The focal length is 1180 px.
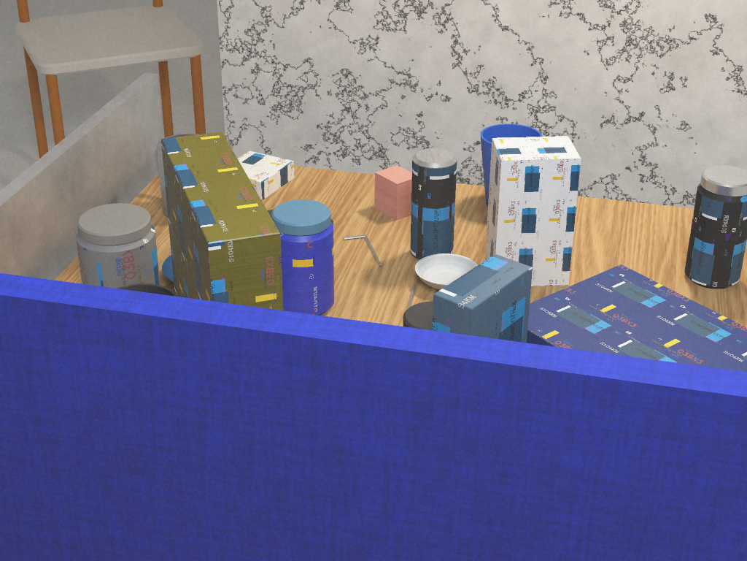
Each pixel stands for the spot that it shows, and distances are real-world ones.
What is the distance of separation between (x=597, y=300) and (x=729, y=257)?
9.07 inches

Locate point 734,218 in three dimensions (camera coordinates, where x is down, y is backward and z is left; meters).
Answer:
(-0.071, -1.351, -0.412)

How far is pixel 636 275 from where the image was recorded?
1288 millimetres

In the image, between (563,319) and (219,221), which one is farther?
(563,319)

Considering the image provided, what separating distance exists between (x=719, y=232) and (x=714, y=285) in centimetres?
6.9

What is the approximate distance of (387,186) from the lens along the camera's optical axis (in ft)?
5.085

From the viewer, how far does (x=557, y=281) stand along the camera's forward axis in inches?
55.34

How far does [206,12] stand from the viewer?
16.217 feet

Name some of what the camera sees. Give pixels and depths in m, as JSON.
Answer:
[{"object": "jar", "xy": [718, 228], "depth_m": 1.360}, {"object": "box", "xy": [534, 204], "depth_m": 1.353}]

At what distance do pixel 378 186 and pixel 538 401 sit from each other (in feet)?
3.428

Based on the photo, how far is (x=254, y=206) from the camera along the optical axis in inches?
36.42

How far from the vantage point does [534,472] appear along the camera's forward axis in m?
0.558

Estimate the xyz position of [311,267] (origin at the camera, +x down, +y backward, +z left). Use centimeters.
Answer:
(-1.4, -130.4, 6.9)

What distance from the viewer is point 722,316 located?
121.3cm

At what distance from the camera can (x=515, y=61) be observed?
5.866 ft

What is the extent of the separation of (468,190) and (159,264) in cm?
44.9

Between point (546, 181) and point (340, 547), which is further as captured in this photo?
point (546, 181)

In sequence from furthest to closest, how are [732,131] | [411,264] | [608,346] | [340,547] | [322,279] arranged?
[732,131]
[411,264]
[322,279]
[608,346]
[340,547]
